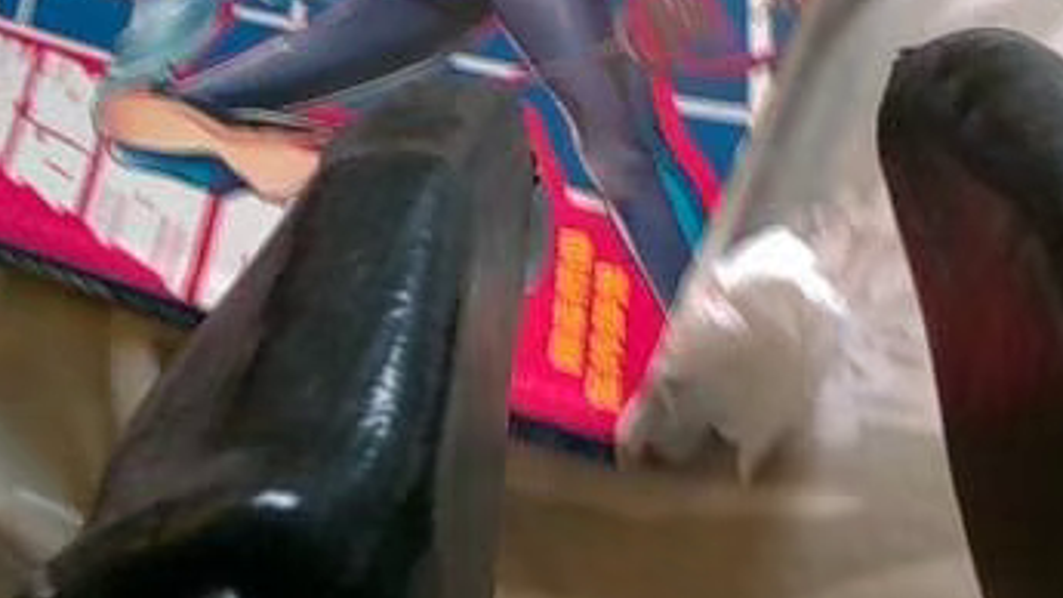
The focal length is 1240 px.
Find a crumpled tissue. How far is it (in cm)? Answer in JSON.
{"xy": [734, 352], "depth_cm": 22.6}
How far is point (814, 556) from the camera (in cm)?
23.1
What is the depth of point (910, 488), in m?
0.230
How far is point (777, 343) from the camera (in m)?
0.225
